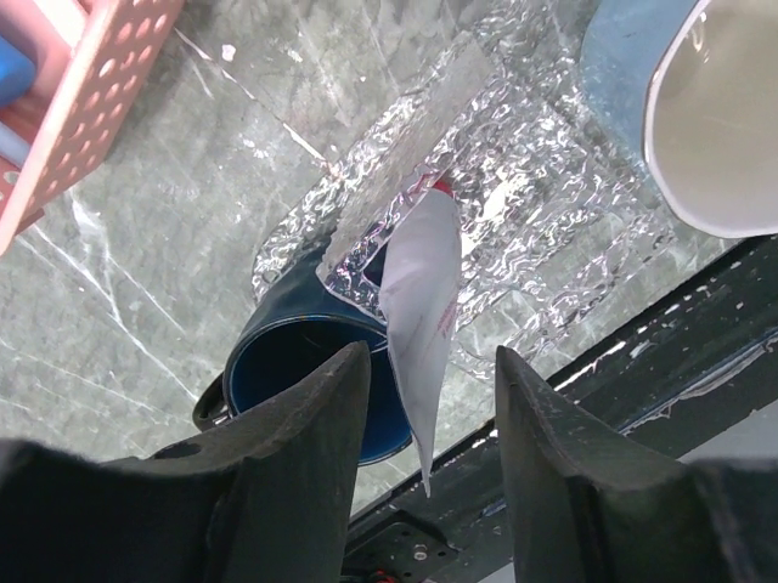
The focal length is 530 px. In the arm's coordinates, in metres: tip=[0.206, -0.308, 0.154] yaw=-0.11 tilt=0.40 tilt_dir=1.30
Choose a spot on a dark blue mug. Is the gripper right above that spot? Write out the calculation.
Dark blue mug: at (316, 312)
Where the gripper would land: (431, 354)
Error right in the image ≈ -0.044 m
Error up in the image ≈ -0.017 m, ignoring height (the point only appears above the landing spot because of the viewpoint)
Image right, in the arm's axes = (cos(yaw), sin(yaw)) = (cos(-0.11), sin(-0.11)) = (0.994, -0.110)
Image up, in the arm's axes = (-sin(yaw), cos(yaw)) = (0.110, 0.994)
Move = error right × image right + error up × image up = -0.044 × (0.994, -0.110) + (-0.017) × (0.110, 0.994) = (-0.046, -0.012) m
Target = tip + move = (0.206, -0.308) + (-0.046, -0.012) = (0.160, -0.320) m
Distance to move = √((-0.046)² + (-0.012)²) = 0.048 m
Lined up (within 0.02 m)? 0.048 ≥ 0.02, so no
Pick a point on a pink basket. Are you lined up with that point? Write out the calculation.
Pink basket: at (91, 43)
Where the gripper would land: (431, 354)
Error right in the image ≈ -0.102 m
Error up in the image ≈ 0.078 m
Image right, in the arm's axes = (cos(yaw), sin(yaw)) = (cos(-0.11), sin(-0.11)) = (0.994, -0.110)
Image up, in the arm's axes = (-sin(yaw), cos(yaw)) = (0.110, 0.994)
Move = error right × image right + error up × image up = -0.102 × (0.994, -0.110) + 0.078 × (0.110, 0.994) = (-0.093, 0.089) m
Target = tip + move = (0.206, -0.308) + (-0.093, 0.089) = (0.113, -0.219) m
Distance to move = √((-0.093)² + 0.089²) = 0.129 m
Lined up (within 0.02 m)? 0.129 ≥ 0.02, so no
